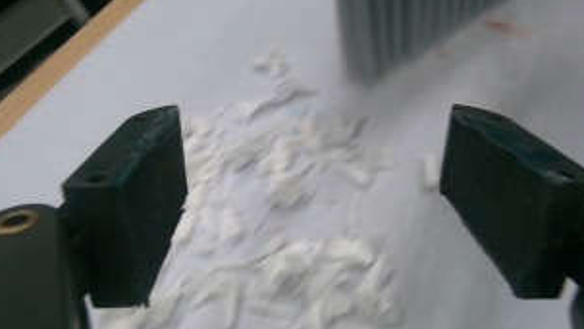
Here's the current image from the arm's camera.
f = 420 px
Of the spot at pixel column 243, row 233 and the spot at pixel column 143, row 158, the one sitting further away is the spot at pixel column 243, row 233.
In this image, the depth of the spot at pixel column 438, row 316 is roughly 0.19 m.
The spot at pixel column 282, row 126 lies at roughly 0.29 m from the camera.
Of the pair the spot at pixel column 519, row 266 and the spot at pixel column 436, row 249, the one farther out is the spot at pixel column 436, row 249.
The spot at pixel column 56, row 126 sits 0.36 m from the camera.
